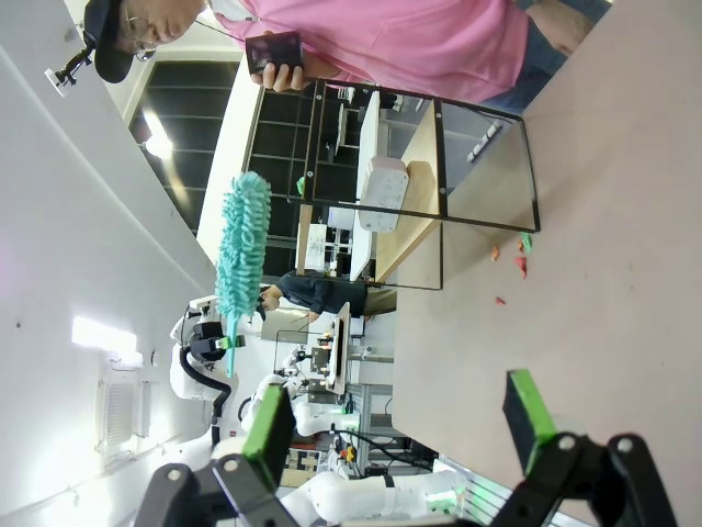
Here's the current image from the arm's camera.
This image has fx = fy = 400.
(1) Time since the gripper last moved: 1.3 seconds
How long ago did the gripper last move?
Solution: 1.3 seconds
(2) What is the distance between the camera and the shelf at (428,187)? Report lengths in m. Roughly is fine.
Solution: 0.5
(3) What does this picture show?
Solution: A sideways view from a gripper in a robotics lab, with a person in a pink top near a black-framed rack, a teal fluffy duster held by a robot arm, and small bits scattered on a pale surface.
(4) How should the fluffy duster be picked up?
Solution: By its handle, not the fluffy head
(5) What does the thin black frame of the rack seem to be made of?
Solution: Metal
